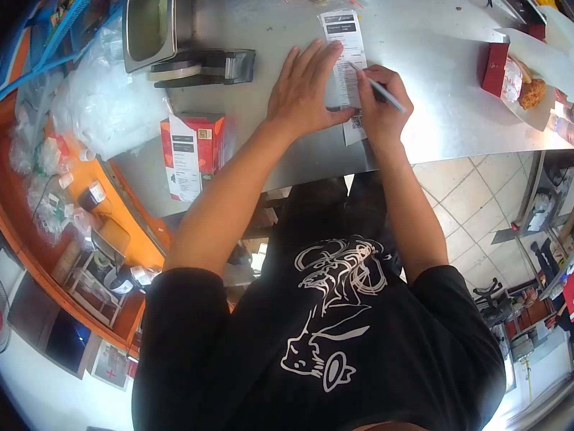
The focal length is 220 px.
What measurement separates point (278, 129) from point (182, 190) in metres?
0.225

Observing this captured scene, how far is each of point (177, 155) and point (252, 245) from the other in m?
0.885

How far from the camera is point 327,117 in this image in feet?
1.051

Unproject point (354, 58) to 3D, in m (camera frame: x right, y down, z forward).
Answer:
(0.102, -0.249, 0.271)

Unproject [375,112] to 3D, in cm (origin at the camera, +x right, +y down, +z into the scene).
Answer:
(12.2, -14.6, 26.8)

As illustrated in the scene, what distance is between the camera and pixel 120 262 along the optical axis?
682mm

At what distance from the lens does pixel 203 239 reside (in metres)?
0.250

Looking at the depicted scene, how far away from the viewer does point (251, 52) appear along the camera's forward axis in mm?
276

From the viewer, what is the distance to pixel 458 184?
1.179 meters

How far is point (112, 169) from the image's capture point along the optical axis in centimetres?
48.5

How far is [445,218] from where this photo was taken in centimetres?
136.2

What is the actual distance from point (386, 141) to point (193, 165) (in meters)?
0.324

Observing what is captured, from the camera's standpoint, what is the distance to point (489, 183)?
1.083 meters

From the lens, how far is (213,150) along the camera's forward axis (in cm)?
35.0

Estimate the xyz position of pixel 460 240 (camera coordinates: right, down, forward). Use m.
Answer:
(1.478, 0.211, 1.449)

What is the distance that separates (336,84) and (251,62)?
142mm

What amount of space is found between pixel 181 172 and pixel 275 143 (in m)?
0.193
